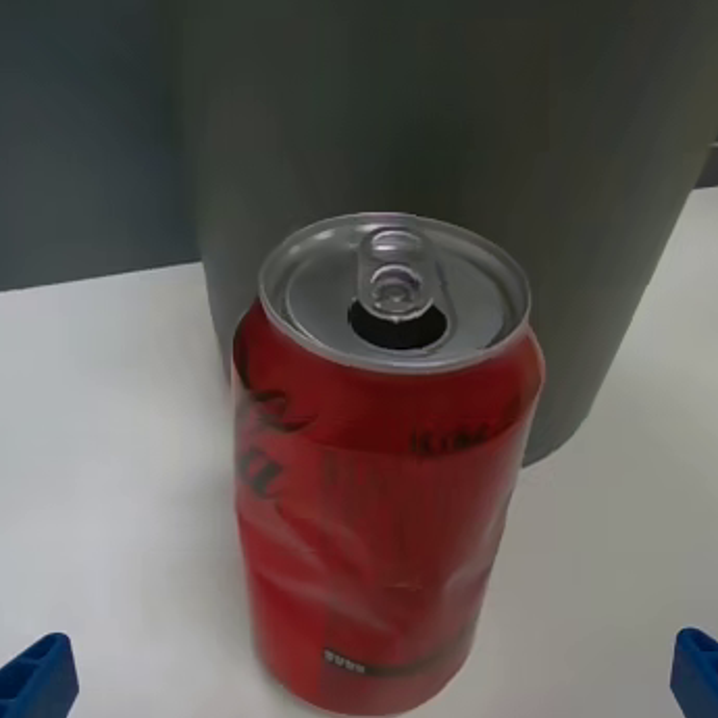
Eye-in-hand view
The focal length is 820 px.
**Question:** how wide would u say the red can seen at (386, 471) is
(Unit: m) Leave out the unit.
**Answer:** 0.061

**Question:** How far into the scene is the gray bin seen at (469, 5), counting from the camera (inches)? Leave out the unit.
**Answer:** 6.9

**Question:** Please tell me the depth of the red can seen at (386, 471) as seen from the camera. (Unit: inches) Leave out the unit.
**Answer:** 6.0

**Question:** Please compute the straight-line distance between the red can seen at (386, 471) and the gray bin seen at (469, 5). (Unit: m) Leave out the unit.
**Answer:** 0.102

